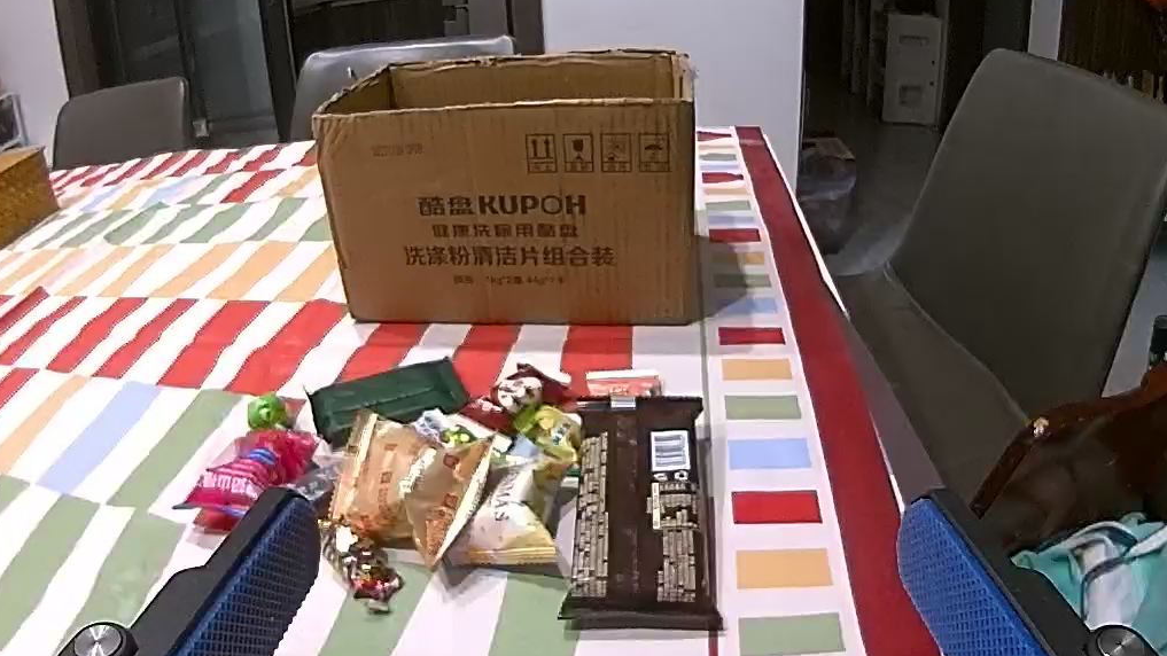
Input: Comparing the brown cardboard box at pixel column 499, row 188 with the long dark brown chocolate bar at pixel column 640, row 508, is it an error to call the brown cardboard box at pixel column 499, row 188 the smaller one?
Output: yes
Input: For a close-range photo scan at the same distance, which of the brown cardboard box at pixel column 499, row 188 or the long dark brown chocolate bar at pixel column 640, row 508 would take fewer shots to cover completely?
Output: the long dark brown chocolate bar
